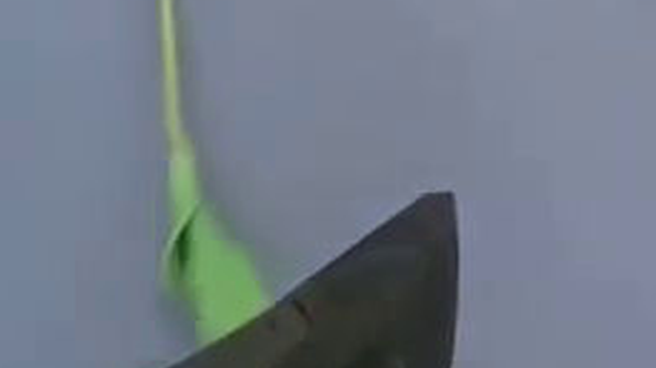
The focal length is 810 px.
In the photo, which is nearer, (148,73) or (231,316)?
(231,316)

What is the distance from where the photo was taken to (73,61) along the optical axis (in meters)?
0.326

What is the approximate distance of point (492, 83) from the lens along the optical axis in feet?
1.088

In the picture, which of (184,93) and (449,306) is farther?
(184,93)

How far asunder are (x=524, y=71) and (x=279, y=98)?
0.338ft

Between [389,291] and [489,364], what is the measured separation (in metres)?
0.204

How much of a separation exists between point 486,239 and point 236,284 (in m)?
0.089

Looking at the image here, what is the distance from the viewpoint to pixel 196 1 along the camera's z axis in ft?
1.134

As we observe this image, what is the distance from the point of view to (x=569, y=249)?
292 millimetres

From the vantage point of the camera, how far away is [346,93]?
0.325 meters

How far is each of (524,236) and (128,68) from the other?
0.161m

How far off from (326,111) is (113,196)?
80mm

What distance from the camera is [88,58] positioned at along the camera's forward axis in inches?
12.86

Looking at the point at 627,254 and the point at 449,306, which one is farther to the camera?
the point at 627,254

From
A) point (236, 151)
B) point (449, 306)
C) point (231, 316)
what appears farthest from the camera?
point (236, 151)

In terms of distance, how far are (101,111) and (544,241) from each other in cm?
16.6

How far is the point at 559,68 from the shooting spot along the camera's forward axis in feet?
1.113

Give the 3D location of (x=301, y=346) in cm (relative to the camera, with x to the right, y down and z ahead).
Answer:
(-0.2, 1.3, 6.8)

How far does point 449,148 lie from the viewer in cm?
31.4

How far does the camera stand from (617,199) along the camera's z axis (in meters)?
0.304

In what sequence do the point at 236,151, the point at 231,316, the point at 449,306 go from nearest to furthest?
1. the point at 449,306
2. the point at 231,316
3. the point at 236,151

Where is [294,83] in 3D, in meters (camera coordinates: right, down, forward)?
(-0.012, -0.039, 0.326)

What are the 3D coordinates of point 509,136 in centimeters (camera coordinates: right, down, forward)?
(7.2, -1.9, 31.8)
